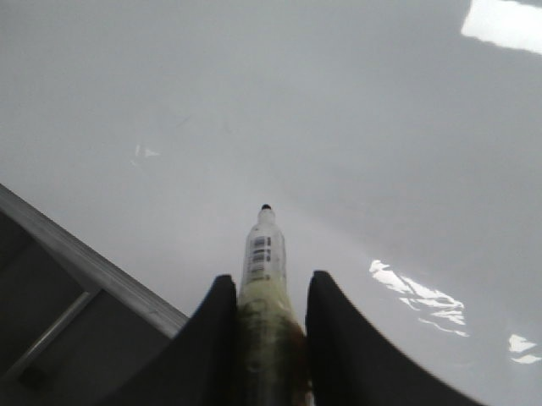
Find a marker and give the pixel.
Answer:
[263, 253]

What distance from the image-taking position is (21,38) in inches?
14.22

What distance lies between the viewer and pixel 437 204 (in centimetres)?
23.5

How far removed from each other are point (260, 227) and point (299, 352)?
0.517 ft

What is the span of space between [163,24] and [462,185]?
0.763 feet

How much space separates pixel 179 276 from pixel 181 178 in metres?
0.07

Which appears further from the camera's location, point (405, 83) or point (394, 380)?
point (405, 83)

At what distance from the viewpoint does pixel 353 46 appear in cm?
25.4

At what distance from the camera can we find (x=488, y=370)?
224 mm

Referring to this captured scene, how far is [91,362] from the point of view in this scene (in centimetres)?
112.3

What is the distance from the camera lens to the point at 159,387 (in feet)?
0.21

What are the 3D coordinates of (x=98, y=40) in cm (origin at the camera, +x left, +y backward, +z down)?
(13.8, -32.8, -12.1)

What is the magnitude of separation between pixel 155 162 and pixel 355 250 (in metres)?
0.16

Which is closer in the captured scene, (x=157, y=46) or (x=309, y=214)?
(x=309, y=214)

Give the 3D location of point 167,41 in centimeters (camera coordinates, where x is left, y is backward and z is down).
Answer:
(7.8, -30.3, -11.1)

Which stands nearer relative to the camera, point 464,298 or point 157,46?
point 464,298

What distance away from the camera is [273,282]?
0.11 metres

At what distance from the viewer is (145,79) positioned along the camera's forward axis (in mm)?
310
